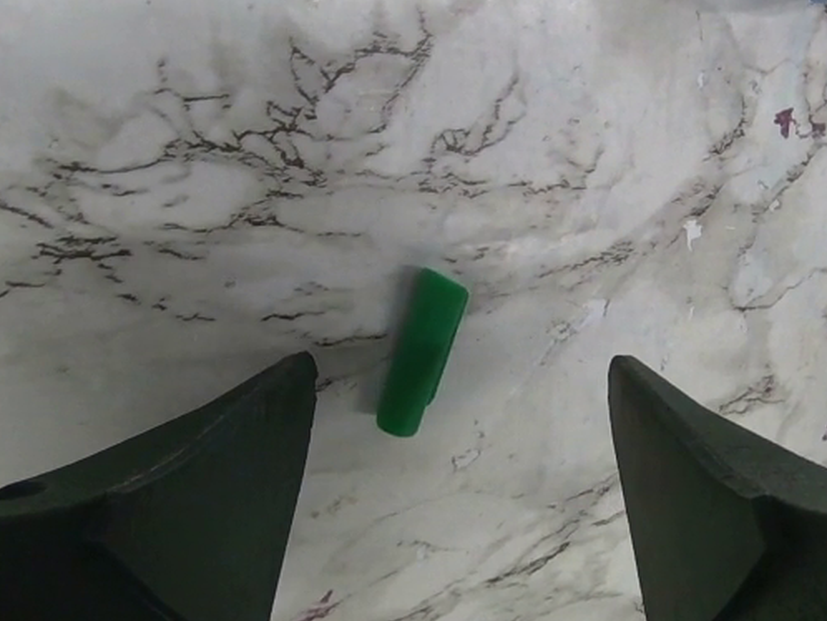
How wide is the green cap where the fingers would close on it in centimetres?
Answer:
1.3 centimetres
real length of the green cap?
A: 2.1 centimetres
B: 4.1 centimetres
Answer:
B
